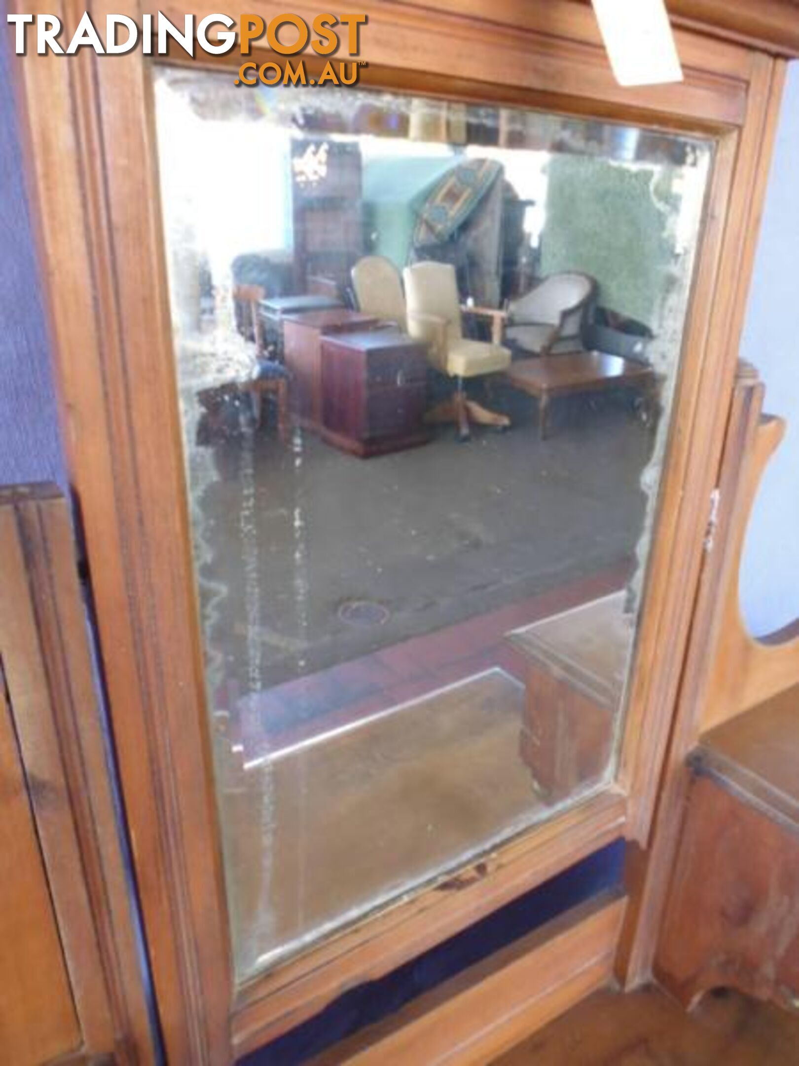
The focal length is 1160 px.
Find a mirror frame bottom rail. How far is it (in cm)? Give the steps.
Position in the image: (420, 920)
Edge pixels: (231, 1029), (624, 805)
Size in the image = sqrt((624 - 231)^2 + (1029 - 805)^2) = 452 px
True size ≈ 42.4 cm
Depth = focal length * true size / size in the image = 1160 * 42.4 / 452 = 108.8 cm
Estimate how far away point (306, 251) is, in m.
0.916
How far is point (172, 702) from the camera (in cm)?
85.6
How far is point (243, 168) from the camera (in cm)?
82.6
